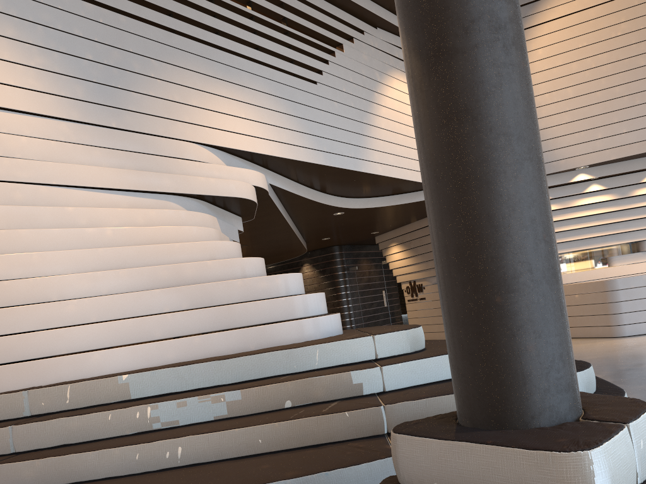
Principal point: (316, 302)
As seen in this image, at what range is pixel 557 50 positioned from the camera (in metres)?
8.68

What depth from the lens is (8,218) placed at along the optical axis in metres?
3.84

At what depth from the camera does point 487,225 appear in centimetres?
161

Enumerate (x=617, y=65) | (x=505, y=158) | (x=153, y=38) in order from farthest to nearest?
(x=617, y=65), (x=153, y=38), (x=505, y=158)

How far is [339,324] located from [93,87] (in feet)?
9.16

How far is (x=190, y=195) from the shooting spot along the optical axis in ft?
16.9

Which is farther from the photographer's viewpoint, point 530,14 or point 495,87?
point 530,14

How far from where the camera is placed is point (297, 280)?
4330mm

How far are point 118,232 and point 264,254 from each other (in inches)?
334

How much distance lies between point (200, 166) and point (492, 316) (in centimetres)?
428

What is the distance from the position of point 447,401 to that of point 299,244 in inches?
350

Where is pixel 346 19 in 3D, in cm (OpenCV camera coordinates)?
(42, -396, 778)

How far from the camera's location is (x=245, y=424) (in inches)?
123

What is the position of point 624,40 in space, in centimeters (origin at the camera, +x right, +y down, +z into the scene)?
(459, -391, 828)

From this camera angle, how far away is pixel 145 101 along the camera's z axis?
4.93 meters

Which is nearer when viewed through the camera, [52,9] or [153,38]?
[52,9]

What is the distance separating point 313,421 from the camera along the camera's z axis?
10.2 ft

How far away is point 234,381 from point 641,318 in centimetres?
733

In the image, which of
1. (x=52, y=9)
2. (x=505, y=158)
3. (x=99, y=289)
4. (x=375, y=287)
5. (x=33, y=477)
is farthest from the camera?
(x=375, y=287)

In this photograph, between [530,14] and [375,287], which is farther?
[375,287]

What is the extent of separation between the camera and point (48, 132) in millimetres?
4219

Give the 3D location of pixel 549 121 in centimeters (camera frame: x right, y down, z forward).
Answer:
(368, -286, 878)

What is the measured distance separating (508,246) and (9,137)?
3773mm
